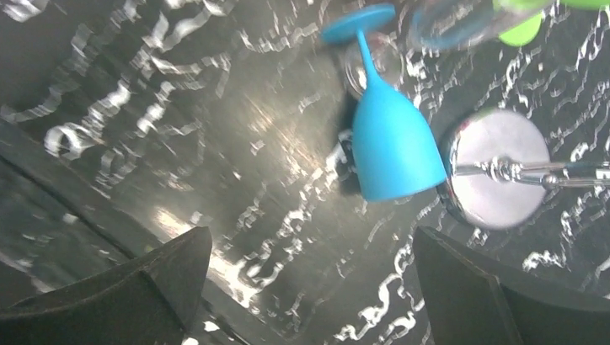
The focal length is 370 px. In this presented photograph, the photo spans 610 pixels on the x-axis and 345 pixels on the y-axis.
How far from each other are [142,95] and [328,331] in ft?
1.015

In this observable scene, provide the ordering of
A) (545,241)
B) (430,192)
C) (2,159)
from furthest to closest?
(545,241), (430,192), (2,159)

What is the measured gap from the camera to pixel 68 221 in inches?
13.54

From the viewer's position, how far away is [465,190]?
0.409 meters

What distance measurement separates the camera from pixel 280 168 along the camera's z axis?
1.251 ft

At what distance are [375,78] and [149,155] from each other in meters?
0.229

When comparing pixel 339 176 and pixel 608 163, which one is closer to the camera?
pixel 339 176

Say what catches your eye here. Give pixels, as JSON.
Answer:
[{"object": "blue wine glass", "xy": [393, 141]}]

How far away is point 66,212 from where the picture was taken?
0.344 m

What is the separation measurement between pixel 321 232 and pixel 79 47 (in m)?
0.291

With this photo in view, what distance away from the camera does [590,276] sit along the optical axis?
46.9 cm

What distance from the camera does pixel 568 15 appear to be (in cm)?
45.4

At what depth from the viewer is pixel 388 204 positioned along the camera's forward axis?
0.407 metres

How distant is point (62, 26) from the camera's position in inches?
13.36

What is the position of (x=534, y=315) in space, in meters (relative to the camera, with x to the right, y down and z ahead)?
(0.044, 0.027, 0.066)

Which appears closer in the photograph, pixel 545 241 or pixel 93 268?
pixel 93 268

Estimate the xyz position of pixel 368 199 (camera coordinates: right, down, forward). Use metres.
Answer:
(0.062, 0.026, 0.352)

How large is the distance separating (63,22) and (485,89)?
1.458ft
